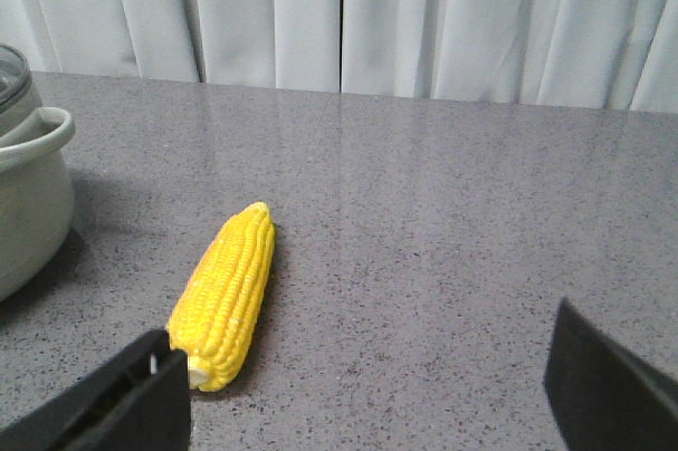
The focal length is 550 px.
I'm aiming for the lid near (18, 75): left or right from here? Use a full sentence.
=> For alignment with the lid near (18, 75), the direction of travel is left.
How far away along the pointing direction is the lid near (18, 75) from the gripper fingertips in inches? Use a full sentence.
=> Measured along the approach axis, the fingertips are short of the lid near (18, 75) by 12in.
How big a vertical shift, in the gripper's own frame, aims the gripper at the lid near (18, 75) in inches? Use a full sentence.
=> Aligning the fingers with the lid near (18, 75), as seen in the wrist camera, takes a vertical move of 1in up.
